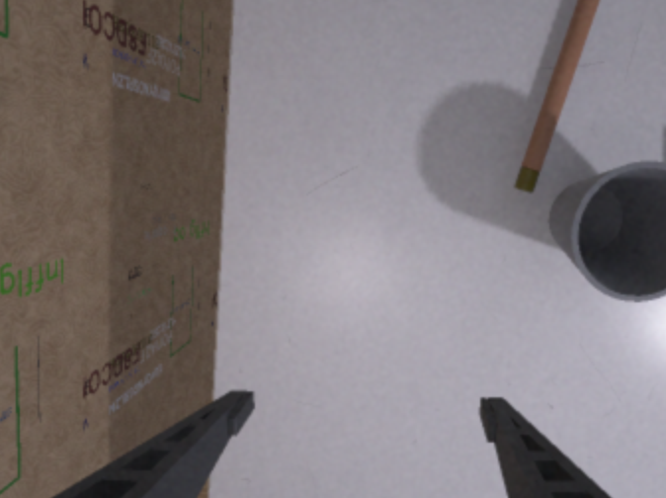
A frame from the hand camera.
**Question:** how far ahead along the gripper direction is the cup
Give it in cm. Digits only.
**Answer:** 16.4

**Question:** The cup, left of the hand or right of it?
**Answer:** right

**Question:** You're trying to reach the marker. Move left or right?
**Answer:** right

**Question:** distance left right from fingers to the spot at pixel x=530, y=311, in cm?
**Answer:** right by 9.0

**Question:** Suppose you drive the end effector forward by 8.9 cm. Would you still come up short of the marker? Yes or no?
**Answer:** yes

**Question:** In the picture from the camera on the wrist, what's the up/down difference between the marker and the gripper's direction line, in cm?
**Answer:** up by 11.4

**Question:** in my own camera frame should I move up or down so I'm pointing straight at the cup
**Answer:** up

